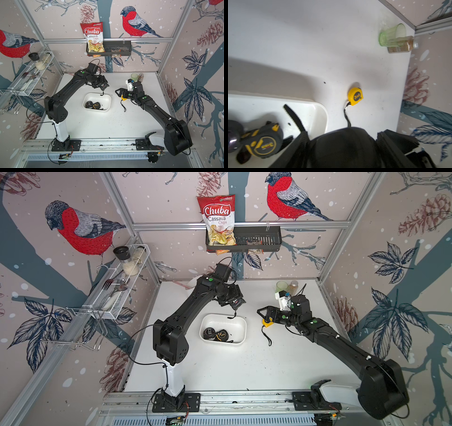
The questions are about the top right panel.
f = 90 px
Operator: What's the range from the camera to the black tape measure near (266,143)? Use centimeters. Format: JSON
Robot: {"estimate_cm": 20.7}
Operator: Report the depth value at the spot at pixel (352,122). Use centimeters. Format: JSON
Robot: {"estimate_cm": 38.9}
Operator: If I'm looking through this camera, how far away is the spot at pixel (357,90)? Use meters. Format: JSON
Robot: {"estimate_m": 0.339}
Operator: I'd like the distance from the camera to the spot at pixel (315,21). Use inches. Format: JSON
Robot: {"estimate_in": 10.2}
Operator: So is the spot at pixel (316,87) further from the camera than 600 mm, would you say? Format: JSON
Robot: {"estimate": false}
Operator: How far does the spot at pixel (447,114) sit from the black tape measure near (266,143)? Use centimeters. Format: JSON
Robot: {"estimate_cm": 75.4}
